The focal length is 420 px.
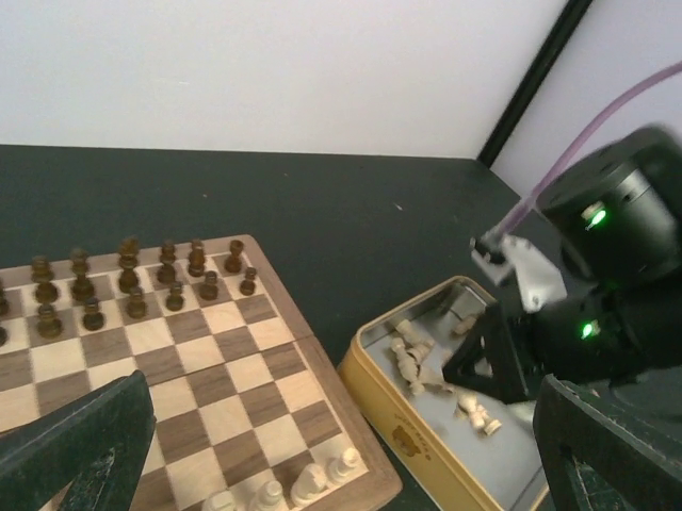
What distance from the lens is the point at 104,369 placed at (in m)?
0.297

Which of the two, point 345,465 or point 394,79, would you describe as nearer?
point 345,465

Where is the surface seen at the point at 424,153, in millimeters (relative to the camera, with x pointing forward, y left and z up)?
(848, -167, 213)

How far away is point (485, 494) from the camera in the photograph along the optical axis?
0.283 m

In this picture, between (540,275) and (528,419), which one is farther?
(528,419)

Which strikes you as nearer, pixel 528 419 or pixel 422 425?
pixel 422 425

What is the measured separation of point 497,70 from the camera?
77.4cm

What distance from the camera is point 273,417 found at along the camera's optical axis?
0.310m

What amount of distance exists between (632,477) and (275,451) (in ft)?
0.877

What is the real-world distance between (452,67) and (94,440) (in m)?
0.781

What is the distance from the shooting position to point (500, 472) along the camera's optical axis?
0.361 m

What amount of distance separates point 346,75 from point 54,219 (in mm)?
448

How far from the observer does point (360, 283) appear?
0.485m

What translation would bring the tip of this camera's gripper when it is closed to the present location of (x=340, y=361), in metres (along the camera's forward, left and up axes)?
(0.301, 0.003, -0.064)

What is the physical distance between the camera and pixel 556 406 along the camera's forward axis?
0.085 meters

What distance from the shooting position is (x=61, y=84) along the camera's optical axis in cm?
48.7

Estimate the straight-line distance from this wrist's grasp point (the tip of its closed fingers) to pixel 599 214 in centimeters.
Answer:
16.9

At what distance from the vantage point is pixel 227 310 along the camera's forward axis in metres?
0.369

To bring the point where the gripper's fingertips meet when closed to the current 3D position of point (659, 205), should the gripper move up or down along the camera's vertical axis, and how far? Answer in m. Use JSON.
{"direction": "up", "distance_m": 0.058}

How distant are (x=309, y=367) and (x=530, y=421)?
232 mm

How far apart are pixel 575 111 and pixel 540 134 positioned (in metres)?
0.077

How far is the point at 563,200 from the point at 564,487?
16.4 cm

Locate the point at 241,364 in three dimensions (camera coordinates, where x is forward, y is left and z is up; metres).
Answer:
(0.334, 0.081, -0.085)

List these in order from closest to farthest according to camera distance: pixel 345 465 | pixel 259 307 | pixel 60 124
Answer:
1. pixel 345 465
2. pixel 259 307
3. pixel 60 124

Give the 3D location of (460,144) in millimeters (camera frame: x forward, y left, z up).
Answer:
(876, -249, 241)

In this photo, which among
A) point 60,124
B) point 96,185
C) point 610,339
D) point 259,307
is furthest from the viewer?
point 60,124

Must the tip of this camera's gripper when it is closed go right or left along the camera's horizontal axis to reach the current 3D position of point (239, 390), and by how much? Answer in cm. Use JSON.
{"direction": "left", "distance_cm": 8.0}
